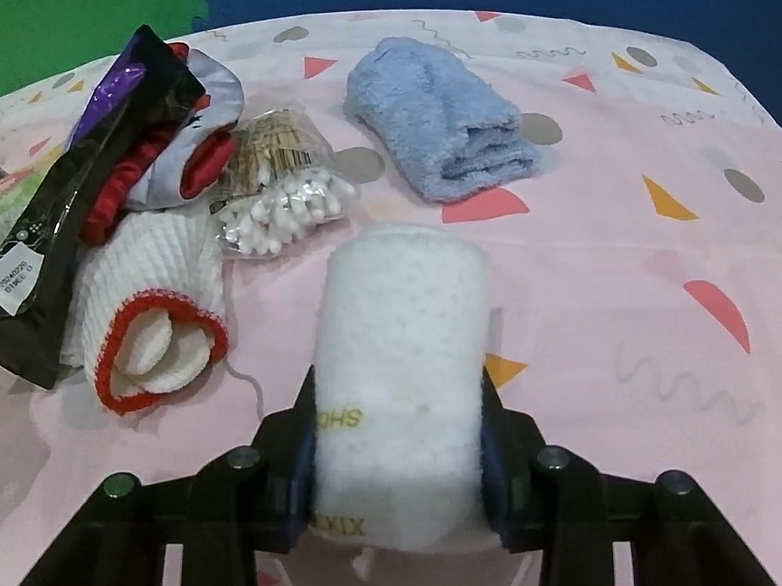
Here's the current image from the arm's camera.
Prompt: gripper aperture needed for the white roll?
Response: 3.8 centimetres

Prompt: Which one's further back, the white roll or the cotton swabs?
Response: The cotton swabs

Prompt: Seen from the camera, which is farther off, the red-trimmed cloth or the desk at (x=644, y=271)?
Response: The desk

